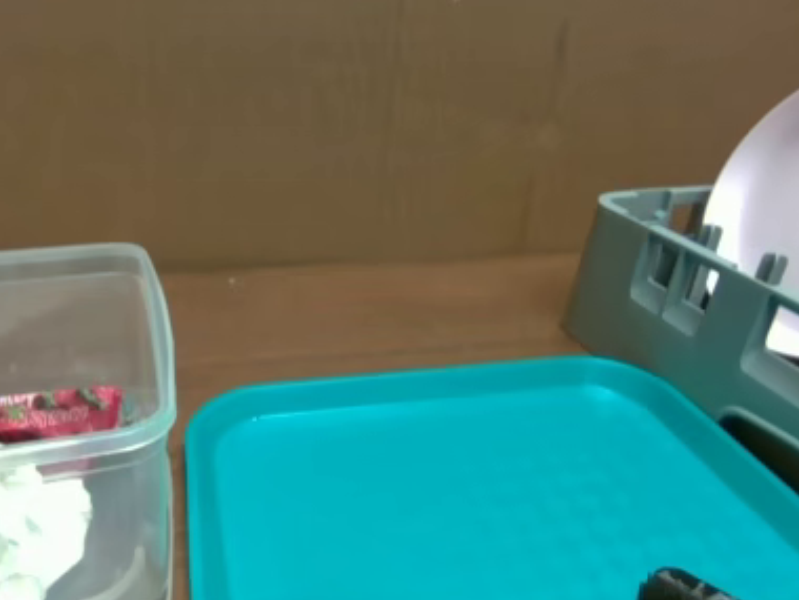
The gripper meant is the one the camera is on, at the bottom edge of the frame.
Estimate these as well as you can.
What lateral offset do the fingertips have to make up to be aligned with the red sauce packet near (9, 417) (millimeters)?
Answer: left: 152 millimeters
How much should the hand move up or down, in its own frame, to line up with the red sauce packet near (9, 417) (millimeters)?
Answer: down: 107 millimeters
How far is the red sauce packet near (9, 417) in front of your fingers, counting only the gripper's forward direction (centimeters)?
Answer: roughly 22.2 centimeters
